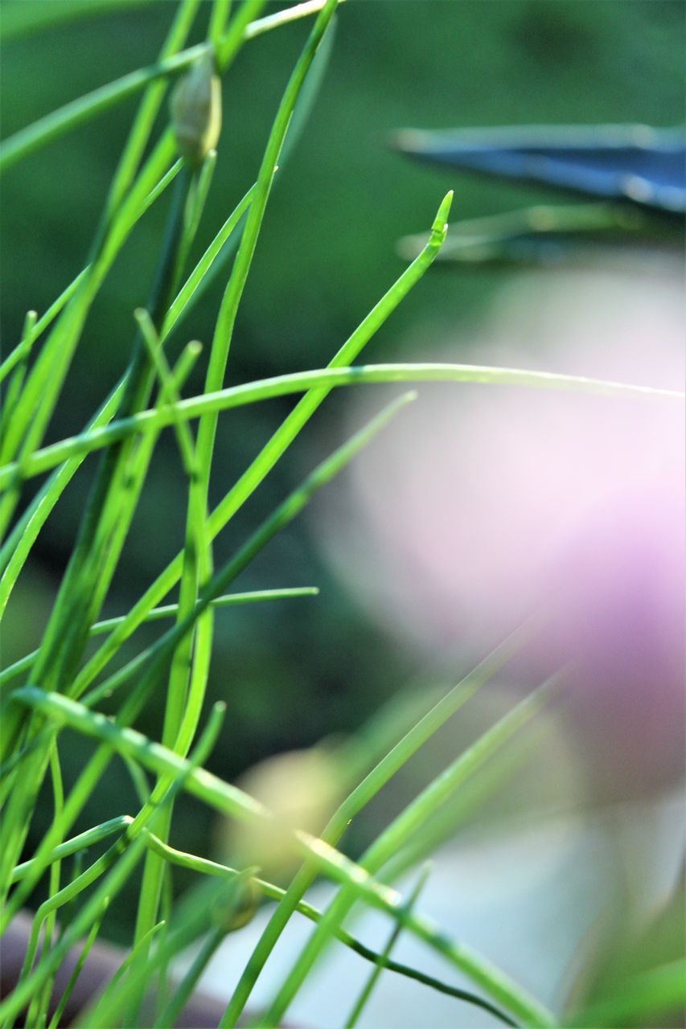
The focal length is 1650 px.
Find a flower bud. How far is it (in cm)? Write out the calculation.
Pixel: (197, 110)
Endpoints: (191, 166), (203, 54)
Size in pixels = √((203 − 191)² + (166 − 54)²) = 113 px
Actual size ≈ 1.5 cm
Depth = focal length × actual size ÷ size in pixels = 1650 × 1.5 ÷ 113 = 21.9 cm
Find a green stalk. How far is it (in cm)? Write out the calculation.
Pixel: (319, 384)
Endpoints: (0, 471), (679, 394)
Size in pixels = √((679 − 0)² + (471 − 394)²) = 683 px
Actual size ≈ 9.8 cm
Depth = focal length × actual size ÷ size in pixels = 1650 × 9.8 ÷ 683 = 23.7 cm
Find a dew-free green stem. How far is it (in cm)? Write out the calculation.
Pixel: (273, 445)
Endpoints: (75, 693), (450, 194)
Size in pixels = √((450 − 75)² + (693 − 194)²) = 624 px
Actual size ≈ 10.1 cm
Depth = focal length × actual size ÷ size in pixels = 1650 × 10.1 ÷ 624 = 26.7 cm
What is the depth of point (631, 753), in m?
0.391
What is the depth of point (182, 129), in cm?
21.7
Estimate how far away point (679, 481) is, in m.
0.278
